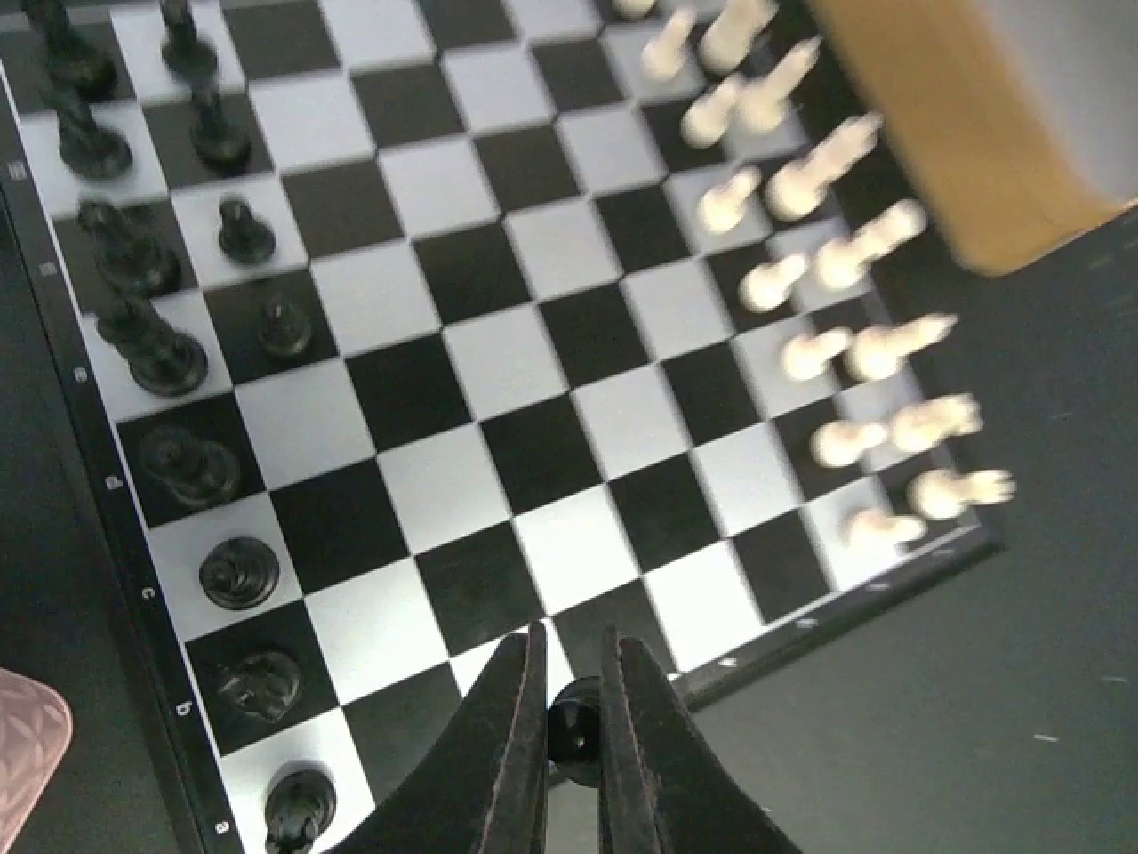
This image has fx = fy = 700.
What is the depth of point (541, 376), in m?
0.225
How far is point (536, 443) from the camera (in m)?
0.220
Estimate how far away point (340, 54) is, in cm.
23.1
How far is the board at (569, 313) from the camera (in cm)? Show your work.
True span ≈ 26.7 cm
Edge pixels: (85, 466), (847, 226)
Span in pixels = √((847 - 85)² + (466 - 226)²) = 799 px
Depth = focal length · true span / span in pixels = 700 · 26.7 / 799 = 23.4 cm
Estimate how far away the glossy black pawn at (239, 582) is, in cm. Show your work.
True span ≈ 1.9 cm
Edge pixels: (239, 538), (239, 609)
Span in pixels = 609 - 538 = 71 px
Depth = focal length · true span / span in pixels = 700 · 1.9 / 71 = 18.7 cm
